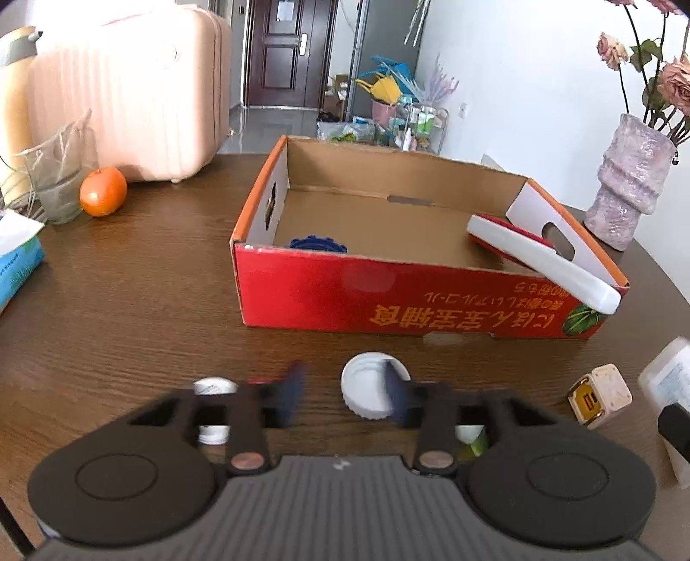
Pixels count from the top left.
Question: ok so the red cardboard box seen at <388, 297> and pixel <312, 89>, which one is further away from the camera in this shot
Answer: That would be pixel <312, 89>.

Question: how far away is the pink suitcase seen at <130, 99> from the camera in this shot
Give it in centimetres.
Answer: The depth is 27.4 cm.

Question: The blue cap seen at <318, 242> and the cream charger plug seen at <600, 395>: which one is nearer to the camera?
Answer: Pretty sure it's the cream charger plug.

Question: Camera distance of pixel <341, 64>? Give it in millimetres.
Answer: The camera is 3627 mm from pixel <341, 64>.

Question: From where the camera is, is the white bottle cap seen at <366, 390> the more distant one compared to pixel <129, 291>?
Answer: Nope

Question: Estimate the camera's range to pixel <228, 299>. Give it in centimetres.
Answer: It's roughly 23.9 cm from the lens.

